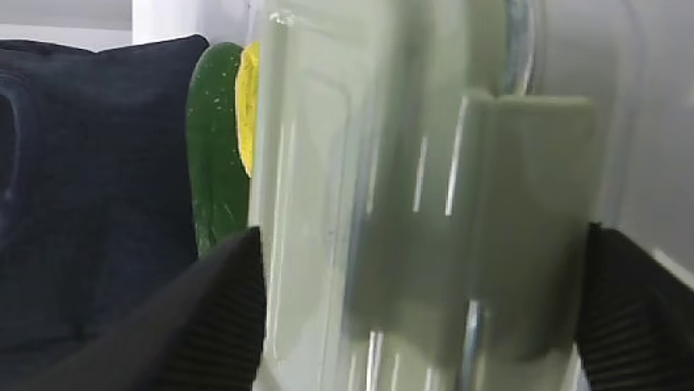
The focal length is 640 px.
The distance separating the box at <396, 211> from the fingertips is 0.018 meters.
